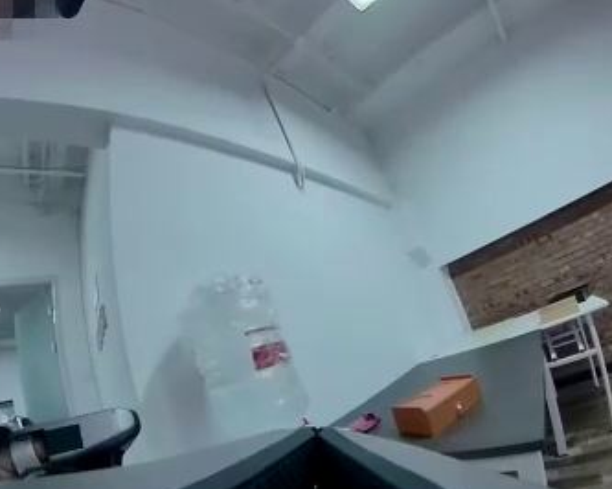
**Which has the larger depth value, the surface at 322,90 or the surface at 548,192?**
the surface at 322,90

**Ranking the surface at 355,140 and the surface at 550,445 by distance from the camera, which comes out farther?**
the surface at 355,140

**Distance of the surface at 340,350 relative to the surface at 465,56? Roughly is fine.**
2.8 metres

**Between the surface at 160,317 and the surface at 465,56, which is further from where the shot was taken?**
the surface at 465,56

**Distance of the surface at 340,350 from the lens? Roughly is fine.**
1.2 metres

**If I drew a straight line from the surface at 550,445 to the surface at 548,192, how long would it be? Roughly is fine.**
1.8 metres

